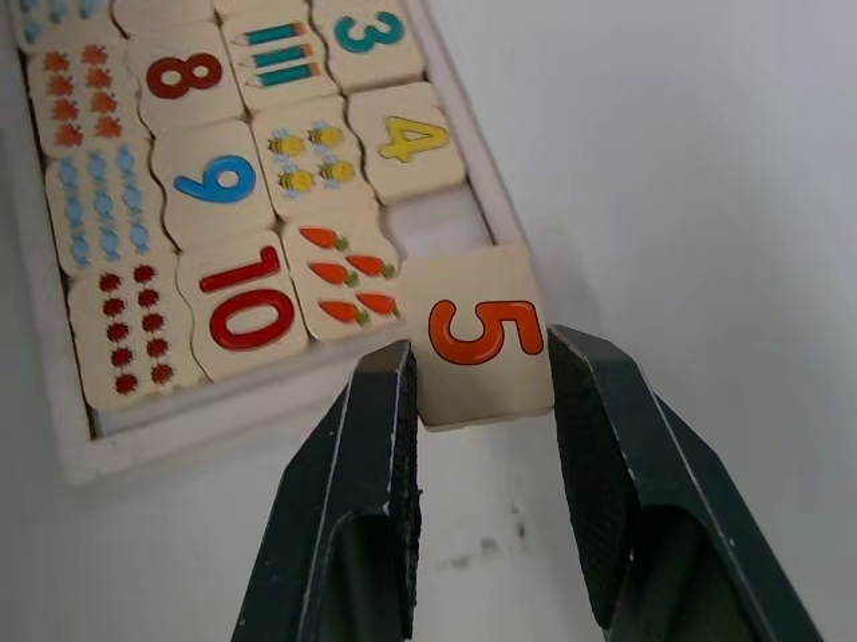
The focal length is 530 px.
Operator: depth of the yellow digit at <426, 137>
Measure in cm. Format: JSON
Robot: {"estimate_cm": 15.7}
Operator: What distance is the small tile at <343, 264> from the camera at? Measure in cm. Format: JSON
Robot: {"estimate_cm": 14.4}
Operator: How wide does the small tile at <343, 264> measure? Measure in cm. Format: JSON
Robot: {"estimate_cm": 2.8}
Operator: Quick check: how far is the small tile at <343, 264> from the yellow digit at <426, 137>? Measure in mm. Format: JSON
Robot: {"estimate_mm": 47}
